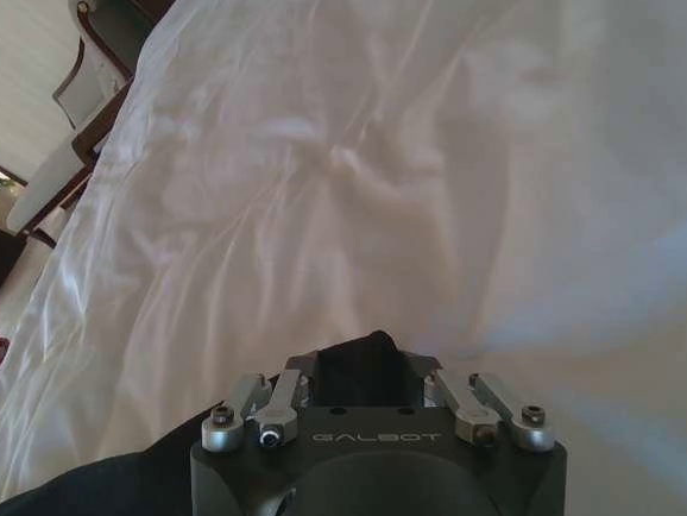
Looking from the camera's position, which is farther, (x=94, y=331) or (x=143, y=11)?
(x=143, y=11)

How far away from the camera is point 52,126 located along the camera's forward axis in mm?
3682

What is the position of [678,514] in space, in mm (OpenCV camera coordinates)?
(95, 72, 132)

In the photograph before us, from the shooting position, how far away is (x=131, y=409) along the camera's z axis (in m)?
0.344

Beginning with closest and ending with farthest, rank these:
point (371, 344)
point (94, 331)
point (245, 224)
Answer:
point (371, 344) < point (245, 224) < point (94, 331)

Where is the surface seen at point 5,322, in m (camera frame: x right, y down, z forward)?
(-2.539, 0.488, 3.441)

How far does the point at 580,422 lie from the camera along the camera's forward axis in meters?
0.159

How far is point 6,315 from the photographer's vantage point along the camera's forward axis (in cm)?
355.1

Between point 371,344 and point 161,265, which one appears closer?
point 371,344

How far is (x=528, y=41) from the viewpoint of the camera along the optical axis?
0.882ft

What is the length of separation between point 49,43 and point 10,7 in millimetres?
276

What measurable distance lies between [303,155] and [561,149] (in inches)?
8.82

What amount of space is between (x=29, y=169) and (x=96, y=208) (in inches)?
156.01

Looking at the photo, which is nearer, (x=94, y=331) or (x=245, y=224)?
(x=245, y=224)

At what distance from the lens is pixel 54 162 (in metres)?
3.422

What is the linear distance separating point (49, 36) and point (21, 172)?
131.3 cm

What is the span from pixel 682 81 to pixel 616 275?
91 millimetres

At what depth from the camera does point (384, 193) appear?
0.977 feet

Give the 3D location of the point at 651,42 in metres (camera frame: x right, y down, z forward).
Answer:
(0.141, -0.098, 0.213)

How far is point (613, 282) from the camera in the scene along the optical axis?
17.6cm

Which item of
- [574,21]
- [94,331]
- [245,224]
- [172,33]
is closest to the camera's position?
[574,21]

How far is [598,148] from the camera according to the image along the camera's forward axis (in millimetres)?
209

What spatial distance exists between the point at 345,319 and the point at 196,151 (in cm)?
37.7
